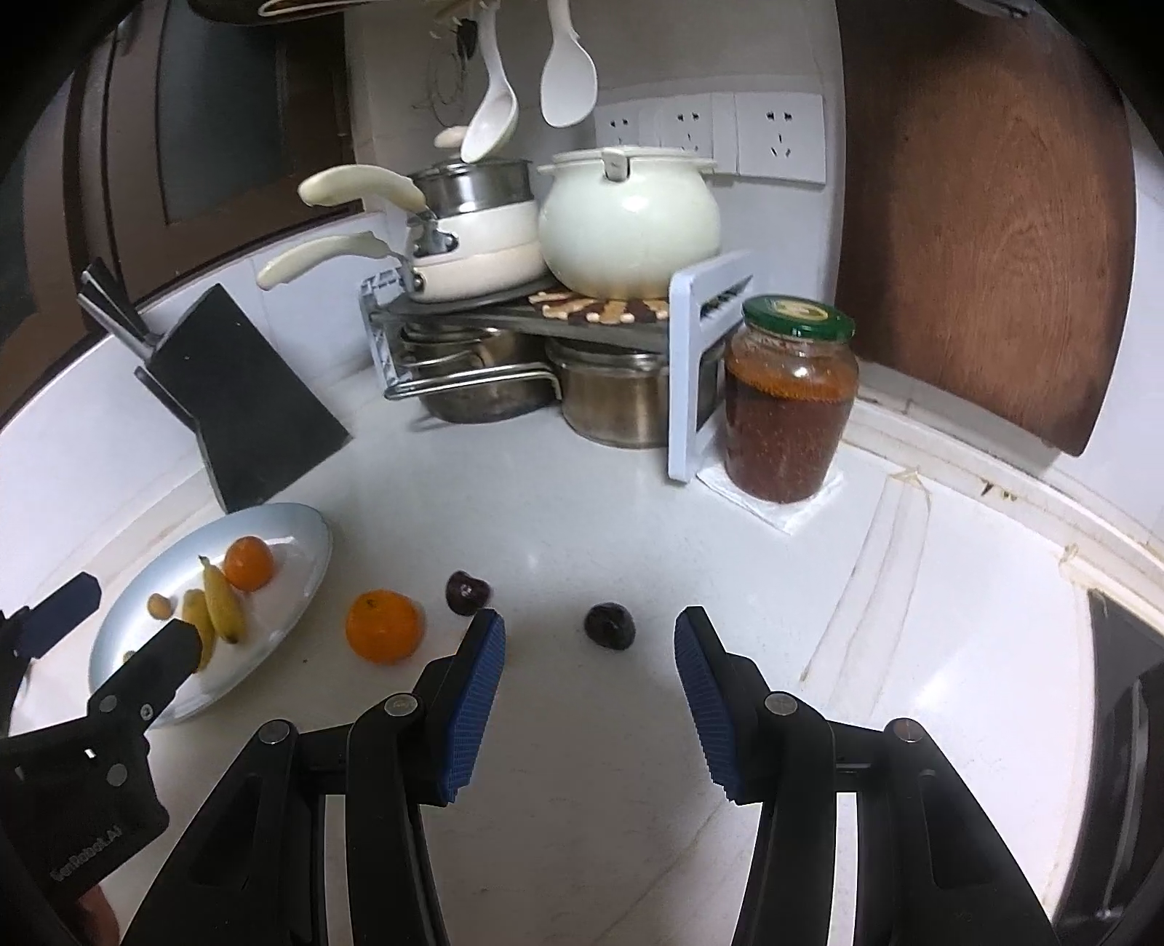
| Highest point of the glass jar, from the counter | 0.147 metres |
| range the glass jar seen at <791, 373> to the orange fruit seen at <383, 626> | 0.298 metres |
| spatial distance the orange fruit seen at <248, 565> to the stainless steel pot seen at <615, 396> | 0.337 metres |
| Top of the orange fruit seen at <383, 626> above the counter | 0.038 metres |
